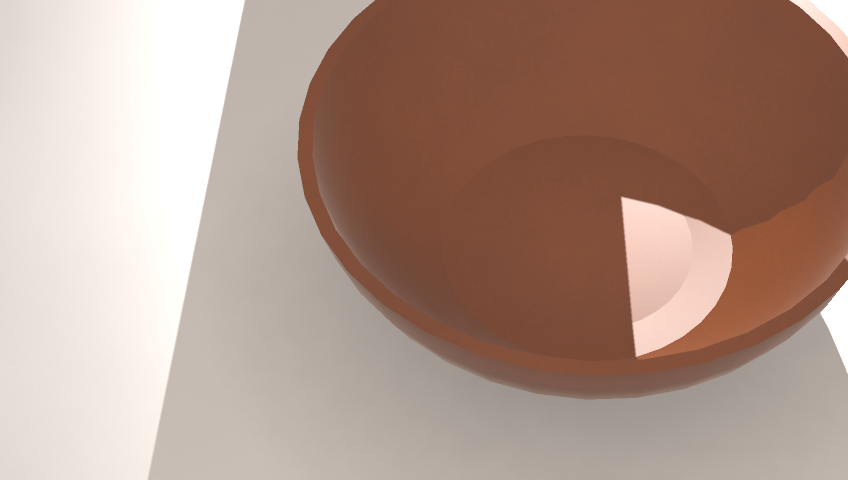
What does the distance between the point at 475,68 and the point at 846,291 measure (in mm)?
95

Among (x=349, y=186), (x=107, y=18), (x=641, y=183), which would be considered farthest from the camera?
(x=107, y=18)

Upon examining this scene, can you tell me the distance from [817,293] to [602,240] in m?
0.066

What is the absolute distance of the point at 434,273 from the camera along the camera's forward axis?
1.121 ft

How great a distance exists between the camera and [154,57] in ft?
1.298

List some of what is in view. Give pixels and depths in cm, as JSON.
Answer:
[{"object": "bowl", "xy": [585, 182], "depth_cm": 35.9}]

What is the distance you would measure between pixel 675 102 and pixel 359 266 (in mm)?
100

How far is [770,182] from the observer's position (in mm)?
346

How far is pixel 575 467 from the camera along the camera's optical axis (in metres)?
0.319

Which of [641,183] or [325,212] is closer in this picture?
[325,212]

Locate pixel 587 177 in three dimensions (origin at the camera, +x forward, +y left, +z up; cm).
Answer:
(36.0, -3.7, 1.4)

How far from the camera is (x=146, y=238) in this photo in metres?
0.360

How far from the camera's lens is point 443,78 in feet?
1.179

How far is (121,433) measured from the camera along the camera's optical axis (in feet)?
1.076

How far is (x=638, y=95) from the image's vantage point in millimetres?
365

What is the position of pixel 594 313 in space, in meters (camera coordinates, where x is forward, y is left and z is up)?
(0.337, -0.036, -0.015)

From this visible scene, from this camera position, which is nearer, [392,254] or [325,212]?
[325,212]

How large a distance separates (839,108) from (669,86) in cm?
4.4
